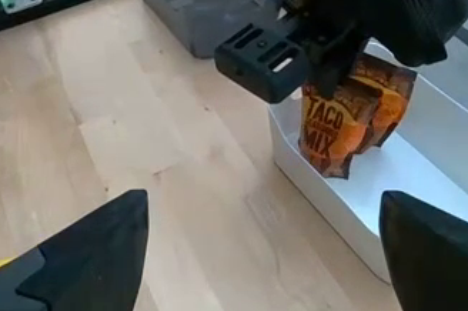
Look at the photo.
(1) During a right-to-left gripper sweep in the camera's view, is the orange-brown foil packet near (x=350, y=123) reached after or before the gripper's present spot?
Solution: before
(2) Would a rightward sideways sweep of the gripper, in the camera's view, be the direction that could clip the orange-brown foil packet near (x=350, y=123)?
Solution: yes
